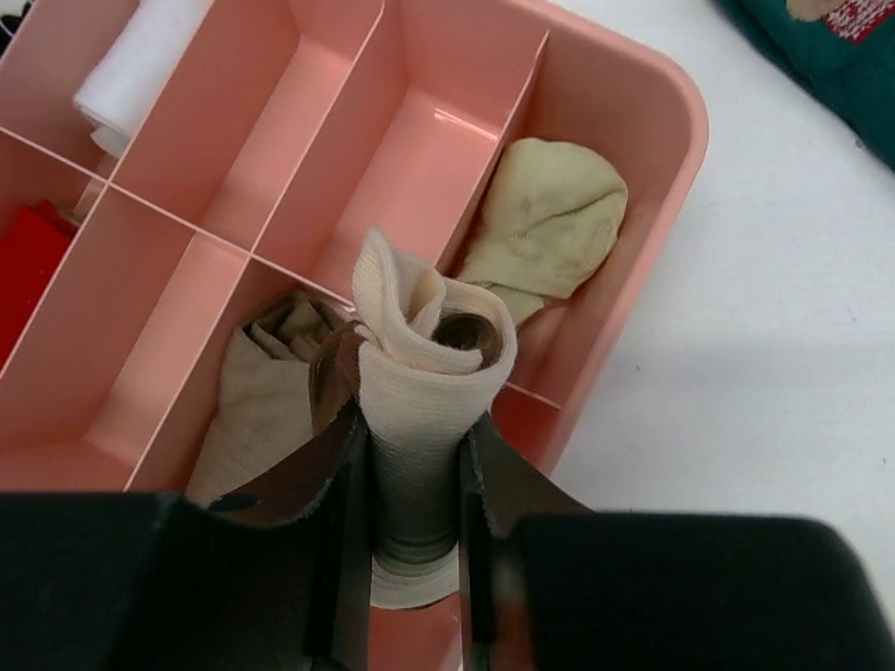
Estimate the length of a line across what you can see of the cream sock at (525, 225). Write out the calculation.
Physical span ≈ 5.3 cm
Edge pixels: (482, 208), (604, 257)
Apparent span = sqrt((604 - 482)^2 + (257 - 208)^2) = 131 px
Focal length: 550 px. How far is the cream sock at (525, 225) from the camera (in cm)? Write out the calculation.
Distance = focal length * physical span / apparent span = 550 * 5.3 / 131 = 22.3 cm
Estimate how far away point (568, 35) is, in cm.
17.9
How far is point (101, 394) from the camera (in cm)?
25.0
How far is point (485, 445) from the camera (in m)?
0.100
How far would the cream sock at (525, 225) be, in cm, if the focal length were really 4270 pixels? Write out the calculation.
Distance = focal length * physical span / apparent span = 4270 * 5.3 / 131 = 172.8 cm
